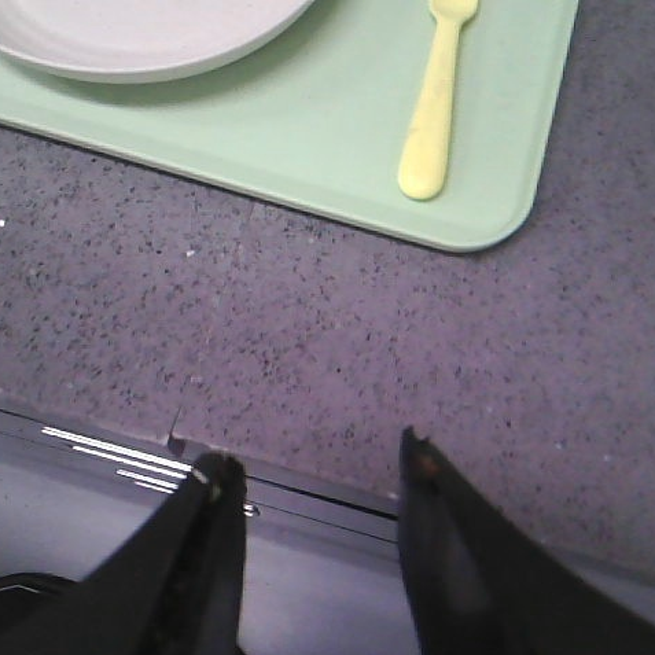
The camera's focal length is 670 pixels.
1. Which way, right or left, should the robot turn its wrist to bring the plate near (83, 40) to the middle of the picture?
left
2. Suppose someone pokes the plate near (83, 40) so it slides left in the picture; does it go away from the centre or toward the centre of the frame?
away from the centre
